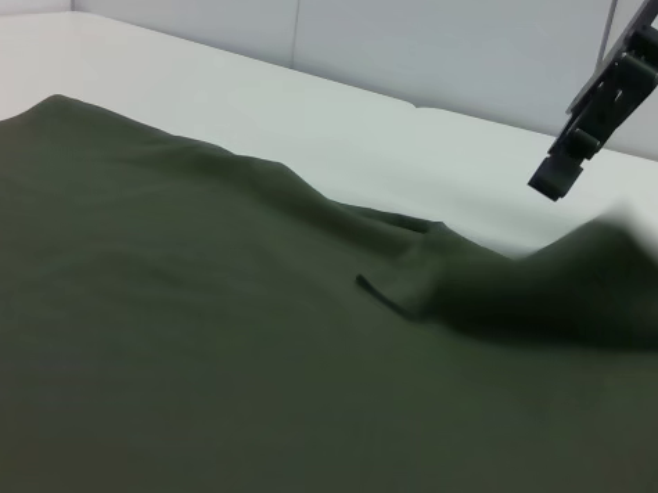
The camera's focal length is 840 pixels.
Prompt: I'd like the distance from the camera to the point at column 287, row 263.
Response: 0.54 metres

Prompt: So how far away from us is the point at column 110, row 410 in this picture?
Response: 0.38 metres

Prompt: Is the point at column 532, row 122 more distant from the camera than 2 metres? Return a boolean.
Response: false

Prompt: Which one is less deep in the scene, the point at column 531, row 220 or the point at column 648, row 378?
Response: the point at column 648, row 378

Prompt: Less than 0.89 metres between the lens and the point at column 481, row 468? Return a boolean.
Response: true

